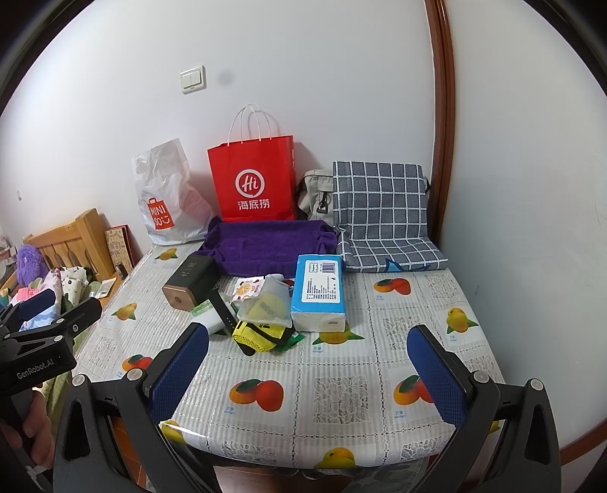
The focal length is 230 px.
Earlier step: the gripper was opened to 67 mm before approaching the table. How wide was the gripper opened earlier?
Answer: 67 mm
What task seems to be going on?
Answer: Someone seems to be using a hand-held gripper to pick up or tidy items on a table.
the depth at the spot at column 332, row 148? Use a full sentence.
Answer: The distance between the lens and the spot at column 332, row 148 is 67.9 centimeters.
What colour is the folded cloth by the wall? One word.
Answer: Purple
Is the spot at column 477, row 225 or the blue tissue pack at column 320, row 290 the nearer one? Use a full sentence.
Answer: Between the spot at column 477, row 225 and the blue tissue pack at column 320, row 290, the one closer to the camera is the blue tissue pack at column 320, row 290.
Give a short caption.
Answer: Gripper facing a cluttered table
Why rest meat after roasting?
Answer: Resting lets the juices settle back into the meat so it stays moist when cut.
